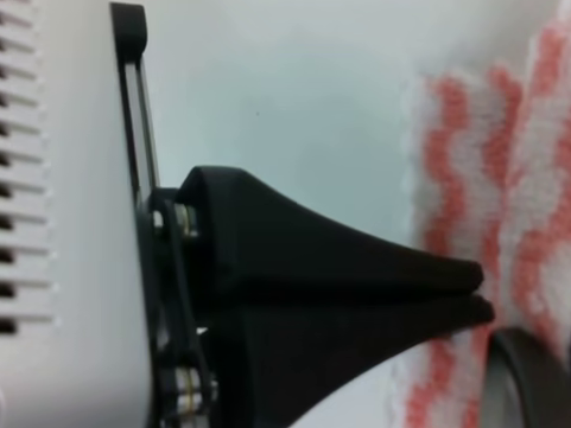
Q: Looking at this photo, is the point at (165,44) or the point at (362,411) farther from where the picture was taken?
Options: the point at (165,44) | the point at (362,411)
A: the point at (165,44)
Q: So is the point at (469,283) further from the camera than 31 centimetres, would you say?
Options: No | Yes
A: No
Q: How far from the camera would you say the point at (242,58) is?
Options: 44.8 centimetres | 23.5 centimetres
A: 23.5 centimetres
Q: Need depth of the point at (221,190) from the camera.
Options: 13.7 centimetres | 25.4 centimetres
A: 13.7 centimetres
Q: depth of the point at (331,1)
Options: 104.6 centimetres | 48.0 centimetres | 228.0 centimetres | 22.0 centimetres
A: 22.0 centimetres
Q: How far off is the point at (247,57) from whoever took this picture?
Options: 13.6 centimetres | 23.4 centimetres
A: 23.4 centimetres
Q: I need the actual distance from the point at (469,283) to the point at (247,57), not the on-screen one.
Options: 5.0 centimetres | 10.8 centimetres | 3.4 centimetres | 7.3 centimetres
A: 10.8 centimetres
